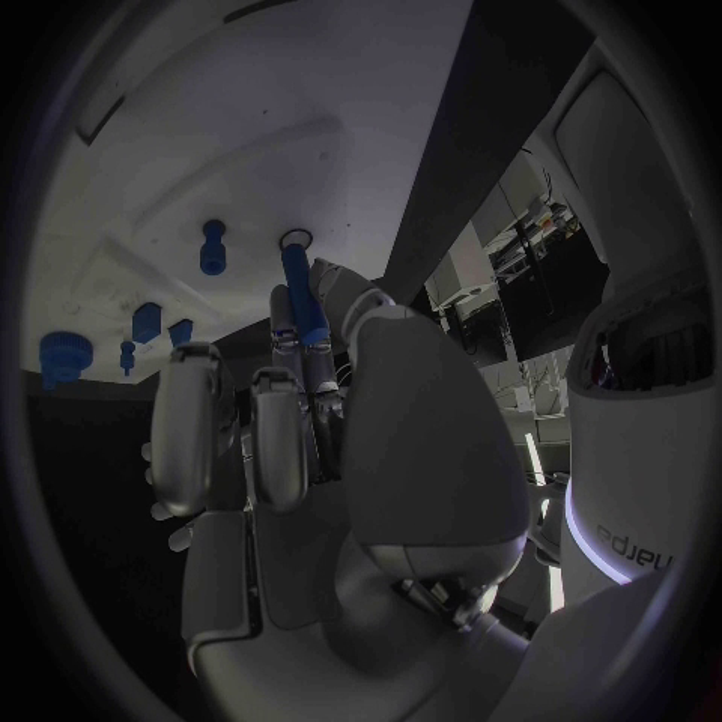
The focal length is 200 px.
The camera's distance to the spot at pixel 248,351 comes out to 12 in.
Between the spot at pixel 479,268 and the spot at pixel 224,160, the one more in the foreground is the spot at pixel 224,160.
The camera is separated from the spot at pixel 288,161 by 3 in.
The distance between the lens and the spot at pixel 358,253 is 7 in.
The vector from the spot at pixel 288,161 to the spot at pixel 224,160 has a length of 1 in.
